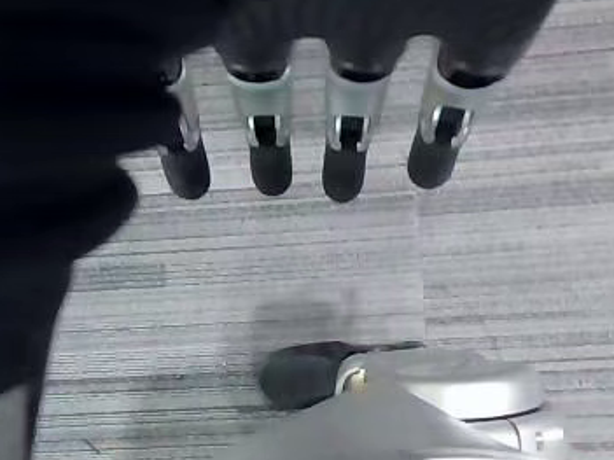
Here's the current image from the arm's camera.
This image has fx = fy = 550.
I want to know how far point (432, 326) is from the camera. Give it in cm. 57.6 cm, roughly.
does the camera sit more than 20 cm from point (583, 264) Yes.
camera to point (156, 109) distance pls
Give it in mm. Maybe 66 mm.
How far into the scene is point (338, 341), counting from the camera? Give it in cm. It's roughly 55.9 cm from the lens.
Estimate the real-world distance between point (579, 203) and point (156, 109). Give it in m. The distance is about 0.603 m.
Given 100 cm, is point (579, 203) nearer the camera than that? Yes.
